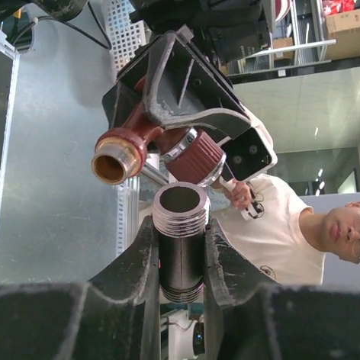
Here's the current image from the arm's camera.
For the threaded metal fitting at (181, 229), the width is 0.020 m.
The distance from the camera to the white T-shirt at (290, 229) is 0.999 m.
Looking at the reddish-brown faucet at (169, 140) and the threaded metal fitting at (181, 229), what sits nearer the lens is the threaded metal fitting.
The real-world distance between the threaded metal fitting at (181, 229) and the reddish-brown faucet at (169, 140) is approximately 0.106 m.
